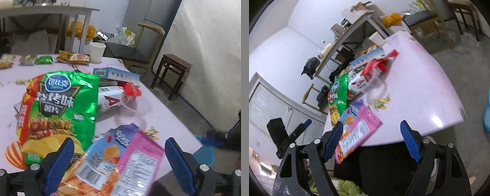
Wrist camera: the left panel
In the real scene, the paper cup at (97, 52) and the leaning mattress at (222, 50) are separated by 140.6 cm, point to point.
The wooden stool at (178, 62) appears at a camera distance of 129.1 cm.
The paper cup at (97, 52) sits 57.2 cm from the camera.
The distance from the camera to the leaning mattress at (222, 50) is 111.7 cm.
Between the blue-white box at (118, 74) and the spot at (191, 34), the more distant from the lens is the spot at (191, 34).
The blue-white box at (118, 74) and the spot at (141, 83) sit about 20.9 cm from each other.
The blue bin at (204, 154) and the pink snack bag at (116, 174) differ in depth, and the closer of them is the pink snack bag.
